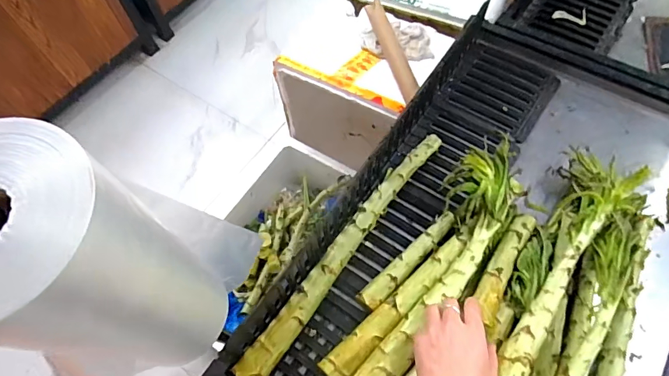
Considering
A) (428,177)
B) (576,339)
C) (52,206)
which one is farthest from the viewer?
(428,177)

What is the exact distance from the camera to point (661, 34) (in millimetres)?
844

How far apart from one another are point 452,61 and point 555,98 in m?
0.195

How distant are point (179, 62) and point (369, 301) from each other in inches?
70.43

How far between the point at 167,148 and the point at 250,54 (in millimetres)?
631

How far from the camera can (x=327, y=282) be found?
0.616 m

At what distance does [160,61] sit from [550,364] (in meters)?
2.001

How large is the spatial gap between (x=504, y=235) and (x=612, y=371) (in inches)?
8.26

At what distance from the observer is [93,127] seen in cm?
177.9

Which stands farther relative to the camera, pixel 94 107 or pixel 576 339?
pixel 94 107

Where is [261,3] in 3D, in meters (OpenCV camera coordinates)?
(-0.344, -0.870, 2.055)

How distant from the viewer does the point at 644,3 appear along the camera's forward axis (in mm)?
878

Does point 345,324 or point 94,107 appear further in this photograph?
point 94,107

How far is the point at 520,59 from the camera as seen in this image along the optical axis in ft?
2.728

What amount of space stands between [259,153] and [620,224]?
51.78 inches

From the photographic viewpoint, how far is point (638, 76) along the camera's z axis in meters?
0.757

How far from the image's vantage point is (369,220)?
662 millimetres

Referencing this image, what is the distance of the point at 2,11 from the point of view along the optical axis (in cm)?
145.0

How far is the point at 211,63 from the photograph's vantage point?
2.051m

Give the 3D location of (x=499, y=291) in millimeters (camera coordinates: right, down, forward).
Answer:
(212, 134, 562)

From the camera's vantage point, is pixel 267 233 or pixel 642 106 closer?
pixel 642 106

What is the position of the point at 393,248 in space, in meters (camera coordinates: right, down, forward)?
(0.089, 0.092, 0.667)

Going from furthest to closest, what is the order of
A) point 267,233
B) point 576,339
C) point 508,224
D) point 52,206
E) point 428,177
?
point 267,233 > point 428,177 > point 508,224 > point 576,339 > point 52,206
